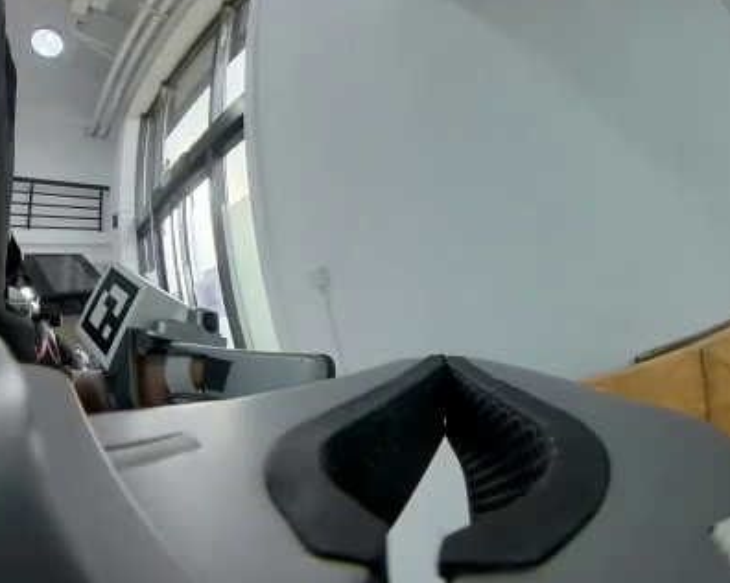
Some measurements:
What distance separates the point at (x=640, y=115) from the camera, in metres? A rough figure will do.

approx. 0.43 metres

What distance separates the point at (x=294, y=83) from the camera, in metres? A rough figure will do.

approx. 1.19 metres

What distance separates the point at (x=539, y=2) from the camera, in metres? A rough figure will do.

approx. 0.50 metres

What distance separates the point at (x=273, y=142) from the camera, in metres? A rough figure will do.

approx. 1.30 metres

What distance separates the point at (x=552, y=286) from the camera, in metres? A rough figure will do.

approx. 0.71 metres

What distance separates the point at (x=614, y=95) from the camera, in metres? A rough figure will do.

approx. 0.46 metres

